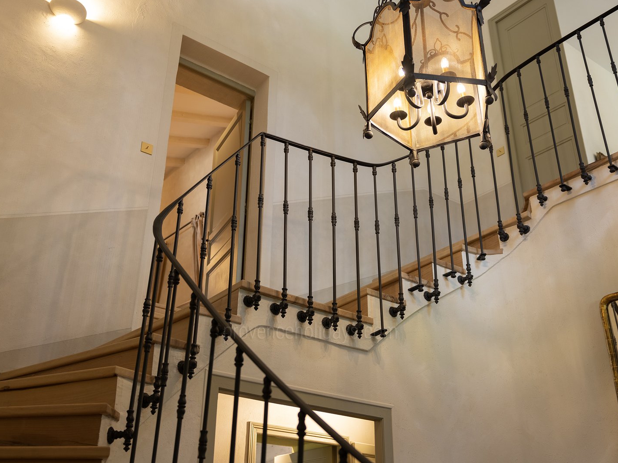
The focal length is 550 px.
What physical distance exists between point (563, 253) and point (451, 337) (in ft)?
2.83

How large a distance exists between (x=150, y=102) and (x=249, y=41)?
124 centimetres

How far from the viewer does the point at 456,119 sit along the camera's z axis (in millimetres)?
2618

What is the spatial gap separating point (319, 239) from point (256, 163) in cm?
84

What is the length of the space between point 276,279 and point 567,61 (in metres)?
3.44

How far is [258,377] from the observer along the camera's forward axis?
2.83 m

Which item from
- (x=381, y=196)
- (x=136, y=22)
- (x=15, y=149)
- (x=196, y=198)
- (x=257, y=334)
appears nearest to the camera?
(x=257, y=334)

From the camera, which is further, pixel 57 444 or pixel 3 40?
pixel 3 40

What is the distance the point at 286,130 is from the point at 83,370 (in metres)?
2.87

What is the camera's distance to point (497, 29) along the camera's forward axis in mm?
6006

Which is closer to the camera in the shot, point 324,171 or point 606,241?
point 606,241

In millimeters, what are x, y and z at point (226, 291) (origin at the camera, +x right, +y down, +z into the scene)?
(-452, 331, 3015)

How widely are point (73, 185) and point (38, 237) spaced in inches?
16.7

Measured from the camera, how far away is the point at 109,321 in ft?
11.7

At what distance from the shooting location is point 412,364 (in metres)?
3.31

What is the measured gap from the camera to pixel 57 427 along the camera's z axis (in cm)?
223

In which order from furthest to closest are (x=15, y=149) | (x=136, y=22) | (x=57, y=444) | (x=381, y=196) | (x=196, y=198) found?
(x=196, y=198) > (x=381, y=196) > (x=136, y=22) > (x=15, y=149) > (x=57, y=444)

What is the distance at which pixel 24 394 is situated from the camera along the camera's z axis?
8.92 feet

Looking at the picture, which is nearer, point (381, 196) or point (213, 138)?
point (381, 196)

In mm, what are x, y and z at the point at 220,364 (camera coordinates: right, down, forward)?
(-431, 645, 2679)

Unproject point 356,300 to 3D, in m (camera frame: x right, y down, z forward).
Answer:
(0.30, 0.45, 3.56)

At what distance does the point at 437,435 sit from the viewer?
3203 mm

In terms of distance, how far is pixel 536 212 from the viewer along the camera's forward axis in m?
3.62
